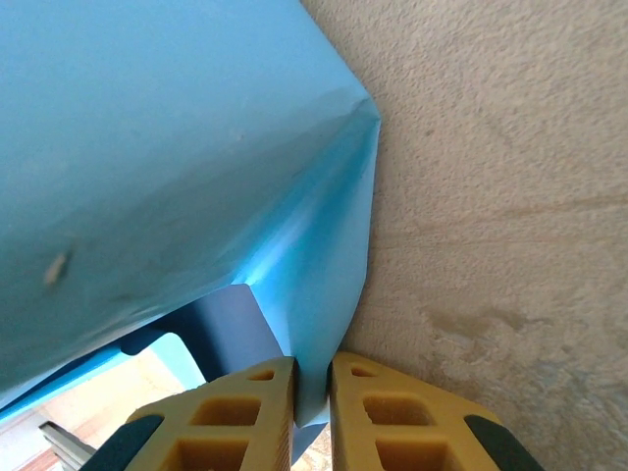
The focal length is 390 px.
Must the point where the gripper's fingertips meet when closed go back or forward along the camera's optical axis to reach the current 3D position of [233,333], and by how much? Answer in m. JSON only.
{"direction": "forward", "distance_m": 0.024}

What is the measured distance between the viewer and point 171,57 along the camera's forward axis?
5.6 cm

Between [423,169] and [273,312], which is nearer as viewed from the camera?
[423,169]

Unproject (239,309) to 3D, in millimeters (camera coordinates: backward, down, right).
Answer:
(-110, 22, -21)

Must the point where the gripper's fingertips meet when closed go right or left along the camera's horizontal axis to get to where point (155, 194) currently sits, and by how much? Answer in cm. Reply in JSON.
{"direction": "left", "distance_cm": 2.4}

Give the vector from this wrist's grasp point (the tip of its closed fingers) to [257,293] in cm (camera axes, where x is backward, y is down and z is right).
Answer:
(-0.4, -1.9, -1.4)

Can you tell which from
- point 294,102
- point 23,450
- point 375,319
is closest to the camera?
point 294,102

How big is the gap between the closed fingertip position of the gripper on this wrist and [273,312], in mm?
18

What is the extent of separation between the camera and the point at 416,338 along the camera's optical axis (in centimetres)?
7.7

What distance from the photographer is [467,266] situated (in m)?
0.065

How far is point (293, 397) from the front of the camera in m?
0.094

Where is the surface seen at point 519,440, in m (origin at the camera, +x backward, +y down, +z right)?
(-0.072, 0.039, 0.039)

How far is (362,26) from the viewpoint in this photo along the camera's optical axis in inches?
2.36

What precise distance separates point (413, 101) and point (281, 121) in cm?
2.1

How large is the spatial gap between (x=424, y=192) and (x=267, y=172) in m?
0.026

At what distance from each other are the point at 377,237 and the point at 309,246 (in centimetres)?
1.4

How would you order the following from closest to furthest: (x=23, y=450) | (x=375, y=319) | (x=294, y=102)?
(x=294, y=102) < (x=375, y=319) < (x=23, y=450)

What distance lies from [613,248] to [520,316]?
1.7 centimetres

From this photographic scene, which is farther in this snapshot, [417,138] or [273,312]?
[273,312]

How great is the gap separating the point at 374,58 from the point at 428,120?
0.51 inches

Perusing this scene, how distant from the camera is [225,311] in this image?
0.115 m

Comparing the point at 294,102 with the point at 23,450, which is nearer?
the point at 294,102

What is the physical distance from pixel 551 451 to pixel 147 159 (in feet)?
0.276

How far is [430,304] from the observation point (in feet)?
0.237

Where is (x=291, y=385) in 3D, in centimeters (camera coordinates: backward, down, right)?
(-8.4, 3.3, -0.4)

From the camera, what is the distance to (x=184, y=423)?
0.205ft

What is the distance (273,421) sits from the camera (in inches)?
2.48
